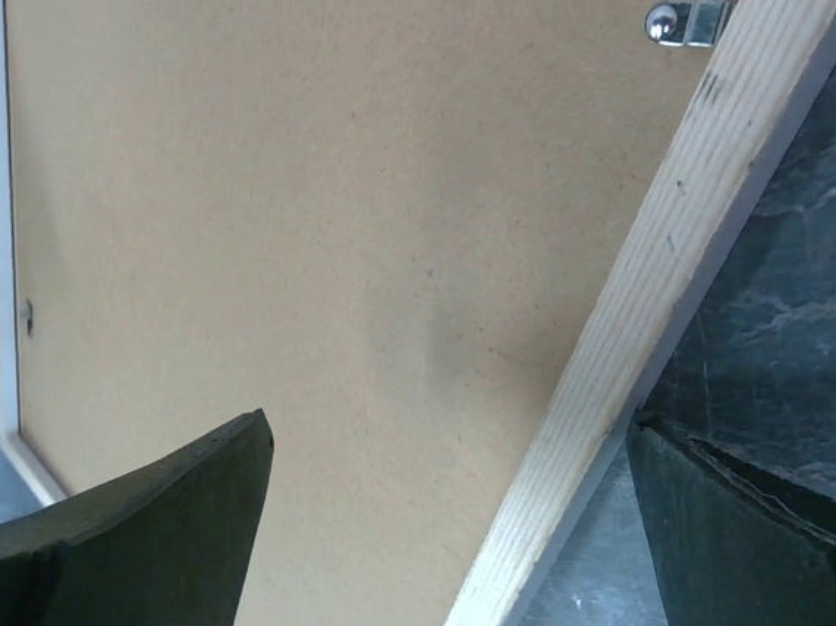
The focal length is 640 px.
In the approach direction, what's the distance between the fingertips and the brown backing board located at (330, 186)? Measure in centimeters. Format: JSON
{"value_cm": 8.1}
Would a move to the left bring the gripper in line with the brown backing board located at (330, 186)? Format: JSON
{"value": true}
